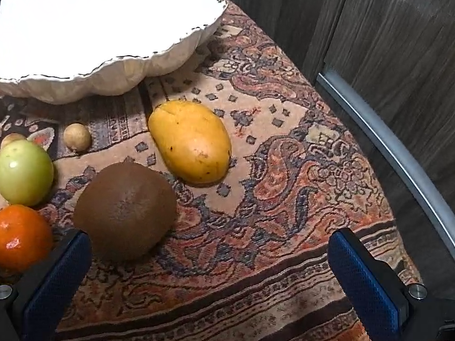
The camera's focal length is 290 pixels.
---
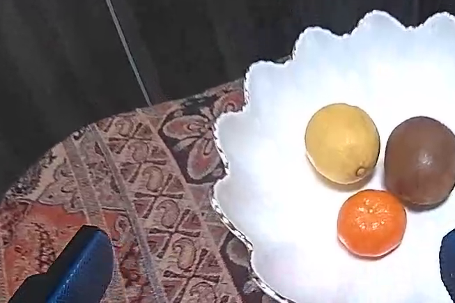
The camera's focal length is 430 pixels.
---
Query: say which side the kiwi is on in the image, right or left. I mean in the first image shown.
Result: left
